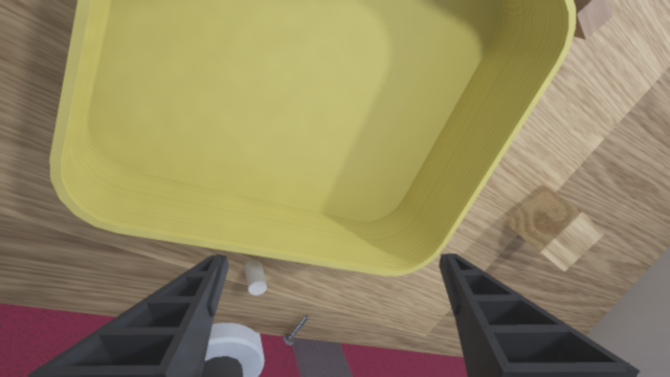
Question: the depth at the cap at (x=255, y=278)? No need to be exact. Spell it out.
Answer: three hundred fifty millimetres

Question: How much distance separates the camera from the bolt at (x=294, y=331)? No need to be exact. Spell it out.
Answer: four hundred twenty-four millimetres

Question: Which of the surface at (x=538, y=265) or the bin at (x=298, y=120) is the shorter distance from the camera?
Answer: the bin at (x=298, y=120)

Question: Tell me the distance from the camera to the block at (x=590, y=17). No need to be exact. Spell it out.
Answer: three hundred seventeen millimetres

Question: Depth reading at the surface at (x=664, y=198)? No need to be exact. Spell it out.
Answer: five hundred fourteen millimetres

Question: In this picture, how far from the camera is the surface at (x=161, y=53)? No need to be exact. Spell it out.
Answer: two hundred sixty-two millimetres

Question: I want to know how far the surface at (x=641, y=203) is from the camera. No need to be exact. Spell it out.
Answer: five hundred five millimetres

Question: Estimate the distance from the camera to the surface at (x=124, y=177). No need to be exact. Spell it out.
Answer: two hundred eighty millimetres

